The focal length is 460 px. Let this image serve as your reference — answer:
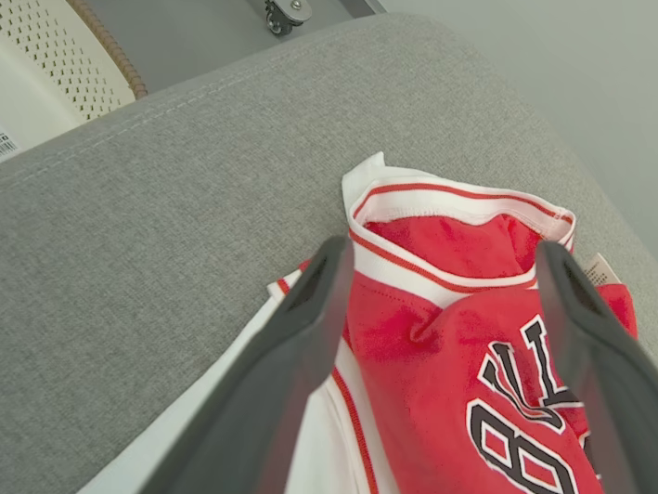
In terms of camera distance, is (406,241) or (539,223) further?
(539,223)

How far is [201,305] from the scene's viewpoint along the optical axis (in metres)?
0.195

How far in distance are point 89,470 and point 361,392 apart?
9.5 centimetres

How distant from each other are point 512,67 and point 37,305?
0.618 meters

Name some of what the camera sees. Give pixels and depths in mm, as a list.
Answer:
- grey fabric-covered tabletop (22, 281): 187 mm

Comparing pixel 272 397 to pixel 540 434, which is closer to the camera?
pixel 272 397

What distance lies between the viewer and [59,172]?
8.11 inches

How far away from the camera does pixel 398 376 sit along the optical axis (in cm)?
16.1

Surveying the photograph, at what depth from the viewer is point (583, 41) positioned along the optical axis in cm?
51.0

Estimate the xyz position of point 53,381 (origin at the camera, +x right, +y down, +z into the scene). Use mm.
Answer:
(-92, 45, 176)

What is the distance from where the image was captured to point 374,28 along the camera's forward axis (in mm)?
294

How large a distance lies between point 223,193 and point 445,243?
0.336ft

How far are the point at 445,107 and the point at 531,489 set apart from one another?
0.719 ft

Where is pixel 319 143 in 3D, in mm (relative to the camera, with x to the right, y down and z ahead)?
(-4, -54, 242)

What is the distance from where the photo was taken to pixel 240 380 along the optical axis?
0.228 feet

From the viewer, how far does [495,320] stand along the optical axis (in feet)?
0.560

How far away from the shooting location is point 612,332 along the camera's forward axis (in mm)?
69
